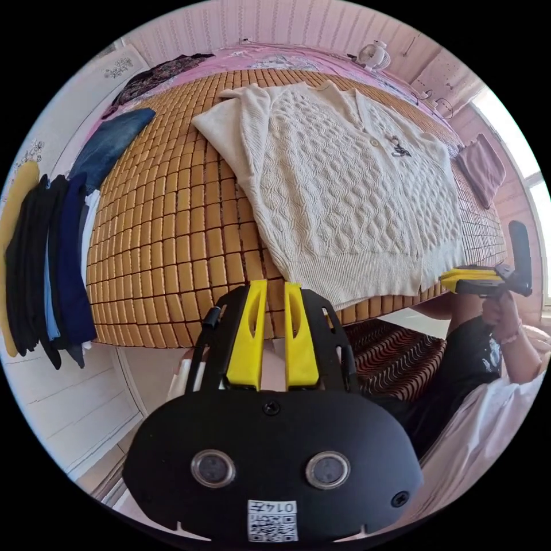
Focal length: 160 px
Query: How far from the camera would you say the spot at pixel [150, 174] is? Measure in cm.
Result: about 19 cm
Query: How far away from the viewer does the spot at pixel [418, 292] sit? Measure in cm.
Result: about 20 cm
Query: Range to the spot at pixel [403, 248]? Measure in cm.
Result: about 19 cm
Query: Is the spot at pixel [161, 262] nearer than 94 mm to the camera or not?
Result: no
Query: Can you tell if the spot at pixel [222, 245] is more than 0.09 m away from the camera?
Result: yes
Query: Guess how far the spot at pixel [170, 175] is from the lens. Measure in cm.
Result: about 19 cm
